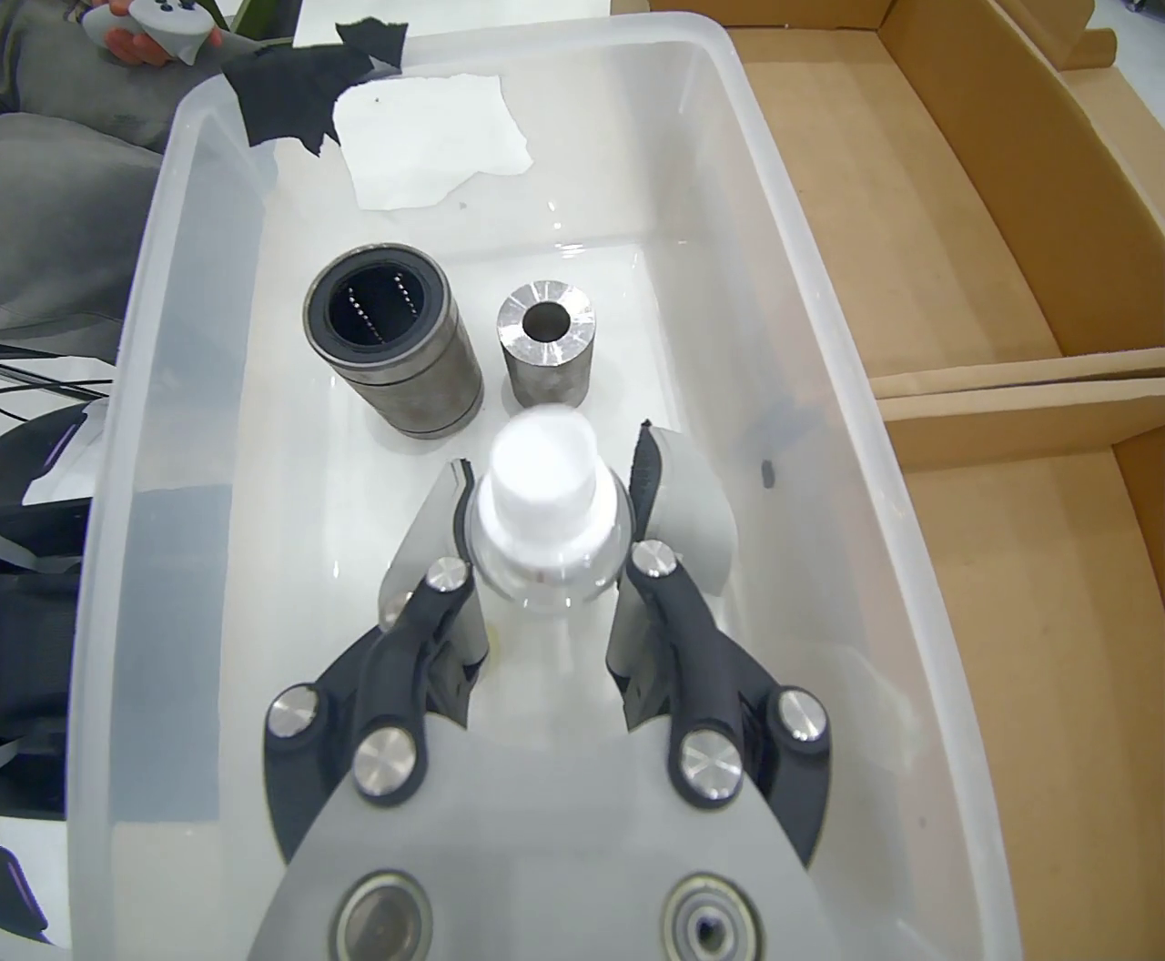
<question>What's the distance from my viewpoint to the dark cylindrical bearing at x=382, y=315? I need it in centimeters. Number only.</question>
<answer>17.5</answer>
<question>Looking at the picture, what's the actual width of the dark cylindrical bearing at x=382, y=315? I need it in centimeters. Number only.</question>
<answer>4.6</answer>
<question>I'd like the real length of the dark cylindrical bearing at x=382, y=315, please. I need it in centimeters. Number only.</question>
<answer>7.8</answer>
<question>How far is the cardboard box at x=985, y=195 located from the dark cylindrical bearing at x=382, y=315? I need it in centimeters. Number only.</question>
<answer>34.9</answer>
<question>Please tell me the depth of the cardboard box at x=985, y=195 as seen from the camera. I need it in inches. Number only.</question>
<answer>9.2</answer>
